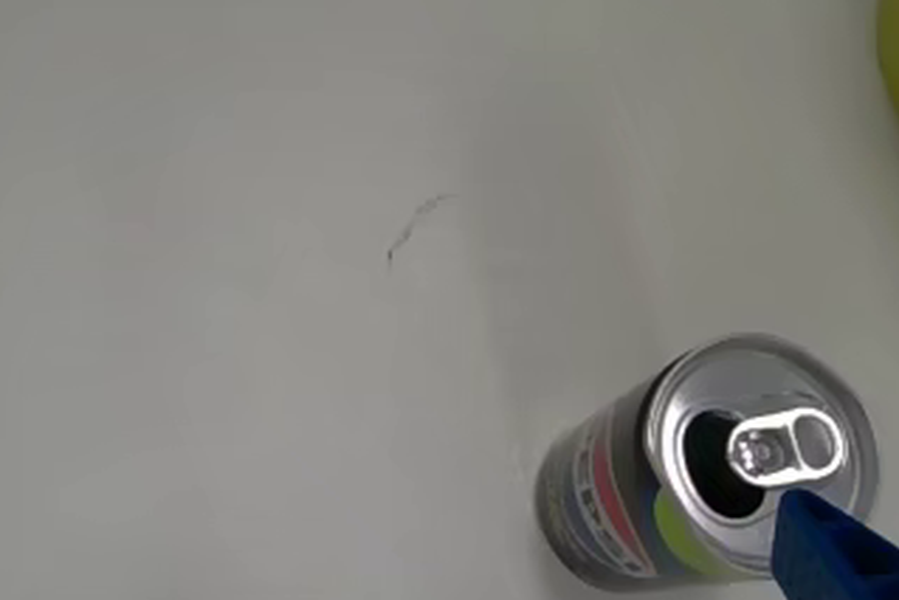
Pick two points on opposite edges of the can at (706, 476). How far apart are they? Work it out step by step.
Real span ≈ 4.6 cm
Edge pixels: (651, 379), (763, 575)
Span in the image = √((763 − 651)² + (575 − 379)²) = 226 px
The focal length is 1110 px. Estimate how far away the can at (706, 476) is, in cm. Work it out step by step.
Depth = focal length × real span ÷ span in the image = 1110 × 4.6 ÷ 226 = 22.6 cm
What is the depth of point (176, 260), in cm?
34.0
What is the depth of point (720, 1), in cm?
40.1
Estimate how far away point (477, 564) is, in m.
0.320
